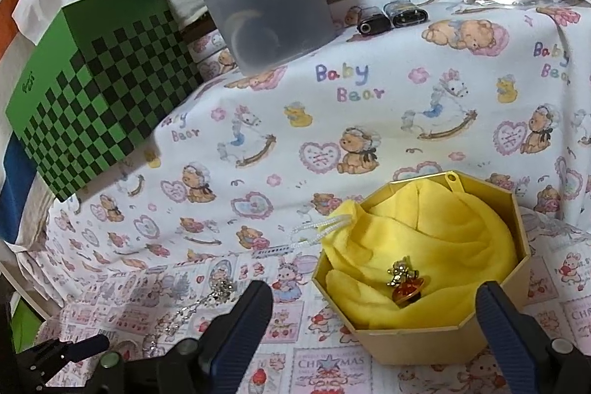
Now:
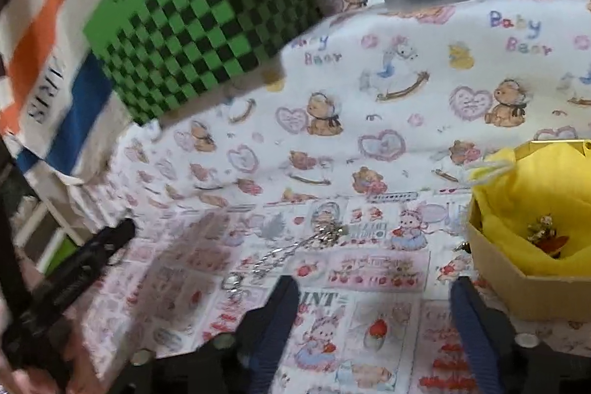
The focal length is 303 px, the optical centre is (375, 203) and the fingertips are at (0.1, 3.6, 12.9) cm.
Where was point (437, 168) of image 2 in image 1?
[307, 220]
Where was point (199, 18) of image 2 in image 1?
[84, 110]
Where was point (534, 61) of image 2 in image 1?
[369, 106]
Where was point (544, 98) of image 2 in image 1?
[392, 139]
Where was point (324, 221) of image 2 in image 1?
[219, 279]
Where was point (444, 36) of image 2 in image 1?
[278, 99]
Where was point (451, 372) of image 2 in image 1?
out of view
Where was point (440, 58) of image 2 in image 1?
[280, 121]
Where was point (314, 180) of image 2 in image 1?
[207, 241]
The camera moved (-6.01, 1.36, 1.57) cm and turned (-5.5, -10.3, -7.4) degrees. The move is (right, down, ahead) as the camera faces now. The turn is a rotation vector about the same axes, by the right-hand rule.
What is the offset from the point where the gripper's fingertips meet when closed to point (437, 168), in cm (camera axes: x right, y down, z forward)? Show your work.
Match in image 1: (307, 220)
Lens distortion: small
With the camera's turn undone = (307, 220) rotated by (5.5, 10.3, 7.4) degrees = (363, 186)
Parallax in x = 363 - 437 = -74 px
Pixels from centre = 363 - 375 = -12 px
Depth = (focal length × move right - pixels from centre × move ahead) / parallax = (303 × (-6.01) - (-12) × 1.57) / (-74) = (-1821.03 - (-18.84)) / (-74) = -1802.19 / (-74) = 24.4 cm
Right of the camera ≈ 5.2 cm
Down from the camera ≈ -2.8 cm
Offset = (right, down, depth) - fingertips = (5.2, -2.8, 24.4) - (0.1, 3.6, 12.9) = (5.1, -6.4, 11.5) cm
Would closing now pinch that exact spot? no
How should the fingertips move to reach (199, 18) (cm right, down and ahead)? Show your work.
Match in image 1: (84, 110)
Lens distortion: large, but it has little effect on this depth
With the camera's turn undone = (84, 110) rotated by (5.5, 10.3, 7.4) degrees = (180, 62)
Parallax in y = 62 - 18 = 44 px
Pixels from centre = 62 - 203 = -141 px
Depth = (focal length × move down - pixels from centre × move ahead) / parallax = (303 × 1.36 - (-141) × 1.57) / 44 = (412.08 - (-221.37)) / 44 = 633.45 / 44 = 14.4 cm
Right of the camera ≈ -11.4 cm
Down from the camera ≈ -11.9 cm
Offset = (right, down, depth) - fingertips = (-11.4, -11.9, 14.4) - (0.1, 3.6, 12.9) = (-11.5, -15.5, 1.5) cm
Would closing now pinch that exact spot? no
